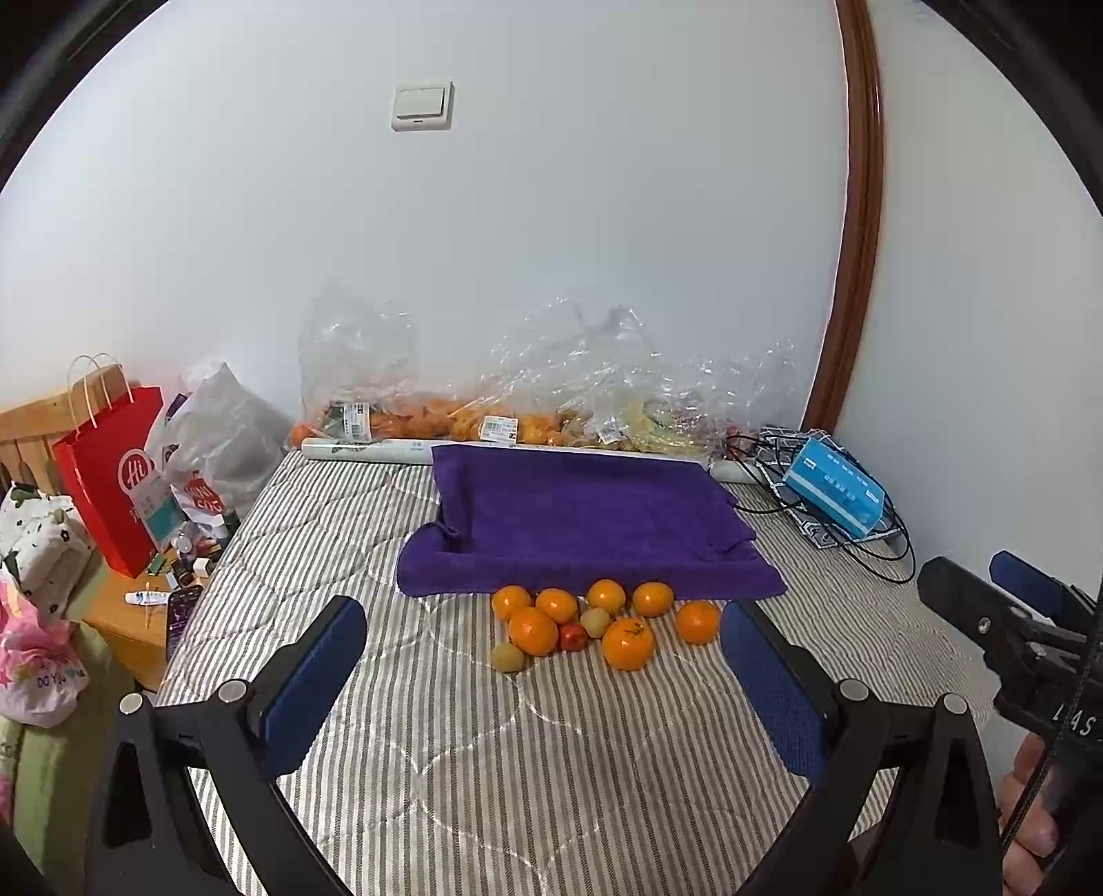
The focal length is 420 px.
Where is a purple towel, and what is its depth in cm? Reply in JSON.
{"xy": [538, 521], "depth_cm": 47.6}
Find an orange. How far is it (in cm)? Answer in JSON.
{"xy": [534, 633], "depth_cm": 31.7}
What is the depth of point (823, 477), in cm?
49.9
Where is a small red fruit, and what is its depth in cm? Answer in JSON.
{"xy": [572, 636], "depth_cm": 32.9}
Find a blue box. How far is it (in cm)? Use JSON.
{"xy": [821, 474], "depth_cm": 50.0}
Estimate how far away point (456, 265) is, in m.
0.57
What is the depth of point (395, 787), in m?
0.21
